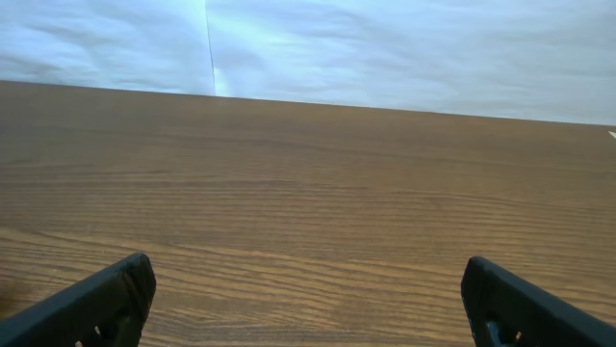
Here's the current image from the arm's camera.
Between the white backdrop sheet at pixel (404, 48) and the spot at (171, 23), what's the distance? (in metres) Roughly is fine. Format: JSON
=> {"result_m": 0.43}
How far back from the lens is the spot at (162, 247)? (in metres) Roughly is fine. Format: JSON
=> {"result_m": 0.32}
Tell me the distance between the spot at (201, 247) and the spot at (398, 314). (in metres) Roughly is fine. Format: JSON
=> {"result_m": 0.20}
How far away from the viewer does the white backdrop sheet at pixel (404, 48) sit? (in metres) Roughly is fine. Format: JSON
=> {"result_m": 0.57}
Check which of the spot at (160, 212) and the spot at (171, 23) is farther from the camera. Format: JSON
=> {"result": "spot at (171, 23)"}
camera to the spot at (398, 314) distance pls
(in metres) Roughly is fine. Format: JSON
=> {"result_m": 0.27}
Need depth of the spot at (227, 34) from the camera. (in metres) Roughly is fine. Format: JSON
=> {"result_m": 0.58}
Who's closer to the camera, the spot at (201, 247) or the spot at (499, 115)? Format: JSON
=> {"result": "spot at (201, 247)"}
